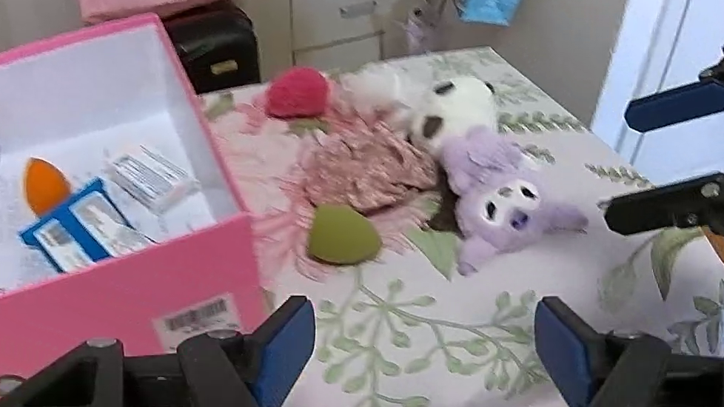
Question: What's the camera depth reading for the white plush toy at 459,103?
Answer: 45.1 cm.

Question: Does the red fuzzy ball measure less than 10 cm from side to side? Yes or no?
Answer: Yes.

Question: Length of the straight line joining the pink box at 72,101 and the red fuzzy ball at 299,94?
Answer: 22.2 cm.

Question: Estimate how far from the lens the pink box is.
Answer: 44.1 cm.

